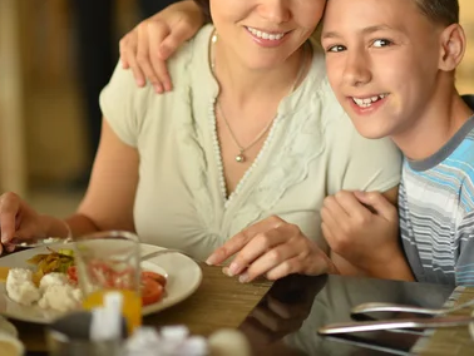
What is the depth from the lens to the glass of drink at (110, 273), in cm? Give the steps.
Opposite edges: (123, 231), (128, 333)
Actual size across the line of sight ≈ 8.9 cm
Size in pixels = sqrt((128 - 123)^2 + (333 - 231)^2) = 102 px
Focal length ≈ 1950 px
Distance = focal length * actual size / size in pixels = 1950 * 8.9 / 102 = 170.1 cm
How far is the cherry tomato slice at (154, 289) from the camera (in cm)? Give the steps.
Opposite edges: (147, 277), (147, 306)
Actual size across the line of sight ≈ 2.6 cm
Size in pixels = 306 - 277 = 29 px
Distance = focal length * actual size / size in pixels = 1950 * 2.6 / 29 = 174.8 cm
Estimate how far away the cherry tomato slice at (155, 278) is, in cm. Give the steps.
Opposite edges: (140, 277), (166, 279)
Actual size across the line of sight ≈ 2.4 cm
Size in pixels = sqrt((166 - 140)^2 + (279 - 277)^2) = 26 px
Distance = focal length * actual size / size in pixels = 1950 * 2.4 / 26 = 180.0 cm
